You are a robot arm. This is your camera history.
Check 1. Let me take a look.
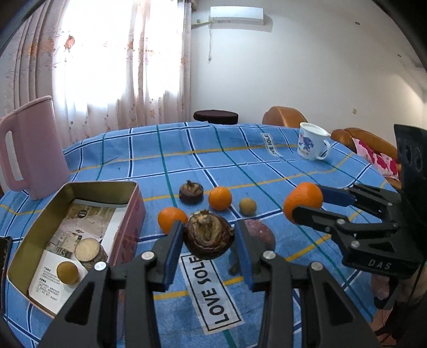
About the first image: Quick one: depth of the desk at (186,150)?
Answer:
Approx. 40.1 cm
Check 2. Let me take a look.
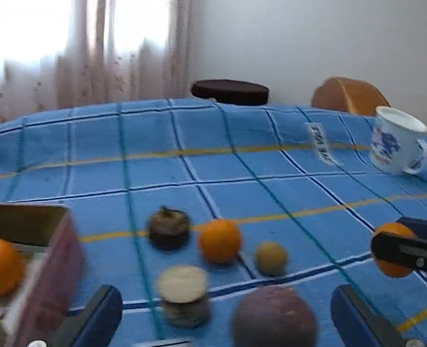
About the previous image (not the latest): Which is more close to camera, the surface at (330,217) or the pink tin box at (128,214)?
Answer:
The surface at (330,217)
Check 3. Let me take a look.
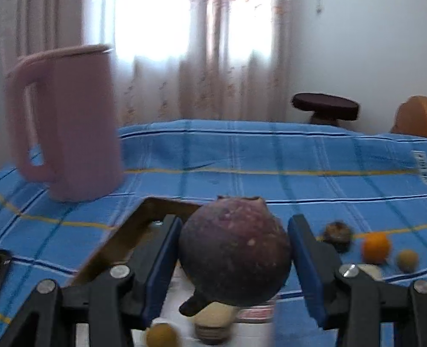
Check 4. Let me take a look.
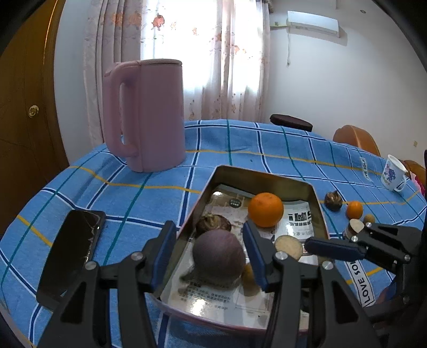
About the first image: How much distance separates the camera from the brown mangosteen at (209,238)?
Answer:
Approx. 11.1 cm
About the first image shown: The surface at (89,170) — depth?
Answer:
Approx. 32.3 cm
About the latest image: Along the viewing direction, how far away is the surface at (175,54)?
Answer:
Approx. 81.4 cm
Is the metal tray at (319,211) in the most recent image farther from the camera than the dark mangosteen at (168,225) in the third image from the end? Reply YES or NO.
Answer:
NO
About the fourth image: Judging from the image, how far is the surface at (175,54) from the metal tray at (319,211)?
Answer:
Approx. 114.7 cm
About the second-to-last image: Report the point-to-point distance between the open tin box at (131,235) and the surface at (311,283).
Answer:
Approx. 21.9 cm
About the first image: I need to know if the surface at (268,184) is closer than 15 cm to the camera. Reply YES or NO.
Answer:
NO
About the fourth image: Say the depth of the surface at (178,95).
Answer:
Approx. 27.5 cm
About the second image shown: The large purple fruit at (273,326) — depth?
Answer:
Approx. 12.2 cm
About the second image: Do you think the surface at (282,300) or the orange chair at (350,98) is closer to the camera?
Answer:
The surface at (282,300)
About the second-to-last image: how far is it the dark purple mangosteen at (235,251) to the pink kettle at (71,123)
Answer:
Approx. 30.5 cm
